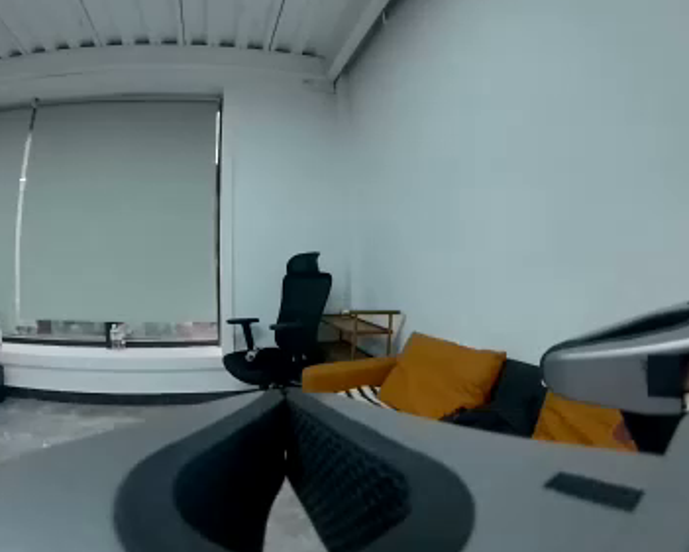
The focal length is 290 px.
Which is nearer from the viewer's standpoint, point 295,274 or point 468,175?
point 468,175

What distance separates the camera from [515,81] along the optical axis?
0.999 metres

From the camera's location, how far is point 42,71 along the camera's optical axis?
1173 millimetres

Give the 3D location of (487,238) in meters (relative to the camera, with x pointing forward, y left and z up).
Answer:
(1.245, -0.612, 0.149)

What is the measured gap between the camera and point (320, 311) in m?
1.856

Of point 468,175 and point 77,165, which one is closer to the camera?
point 468,175

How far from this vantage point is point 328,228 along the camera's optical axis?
2294mm

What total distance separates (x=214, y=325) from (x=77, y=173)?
166.4cm

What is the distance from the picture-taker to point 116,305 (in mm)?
1792

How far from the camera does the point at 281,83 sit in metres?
2.108

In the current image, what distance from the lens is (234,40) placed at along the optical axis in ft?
5.772

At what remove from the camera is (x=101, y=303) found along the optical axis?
1739mm

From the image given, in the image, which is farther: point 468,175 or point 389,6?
point 389,6

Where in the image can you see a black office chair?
(293, 321)

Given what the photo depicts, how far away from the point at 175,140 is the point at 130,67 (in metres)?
0.675

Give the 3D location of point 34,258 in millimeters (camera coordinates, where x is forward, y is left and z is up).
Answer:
(1479, 2314, 84)

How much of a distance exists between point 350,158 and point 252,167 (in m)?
0.781

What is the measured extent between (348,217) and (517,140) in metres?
1.442
